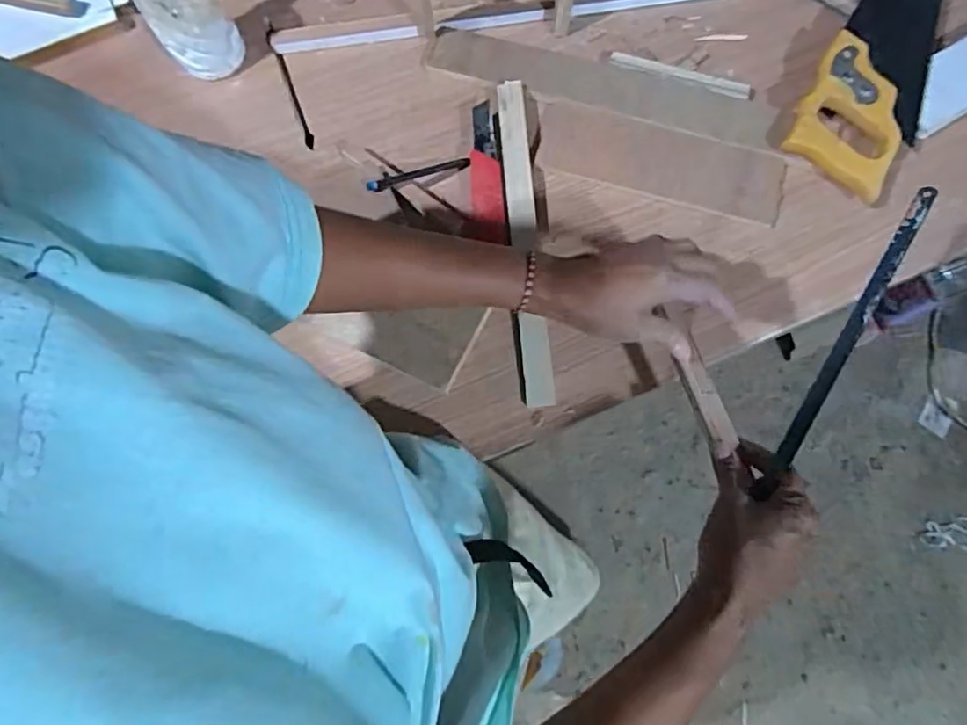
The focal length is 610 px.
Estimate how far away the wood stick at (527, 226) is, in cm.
54.7
